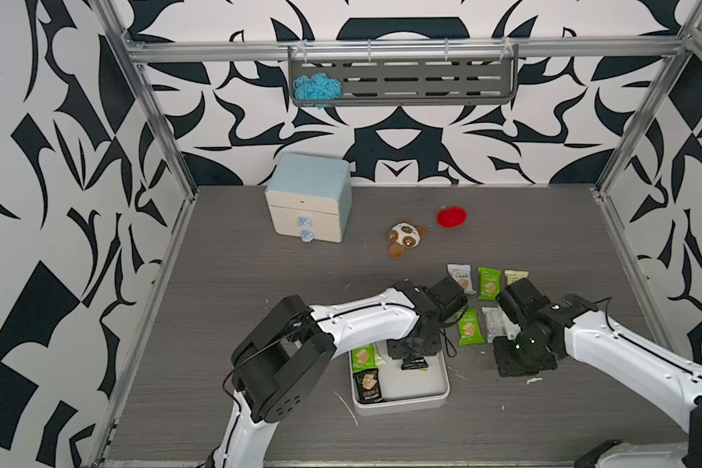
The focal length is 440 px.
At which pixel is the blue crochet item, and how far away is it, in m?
(319, 88), 0.921 m
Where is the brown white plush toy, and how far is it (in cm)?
(404, 234), 108.2 cm
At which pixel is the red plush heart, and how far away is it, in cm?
(454, 217), 113.7 cm
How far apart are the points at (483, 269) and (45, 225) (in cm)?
87.2
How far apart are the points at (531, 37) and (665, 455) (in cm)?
79.6
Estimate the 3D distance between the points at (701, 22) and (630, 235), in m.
0.522
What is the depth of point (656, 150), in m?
1.054
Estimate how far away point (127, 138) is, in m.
0.950
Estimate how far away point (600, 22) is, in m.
0.923
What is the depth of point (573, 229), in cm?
114.8
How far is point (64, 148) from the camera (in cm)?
78.6
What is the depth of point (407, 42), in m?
0.928
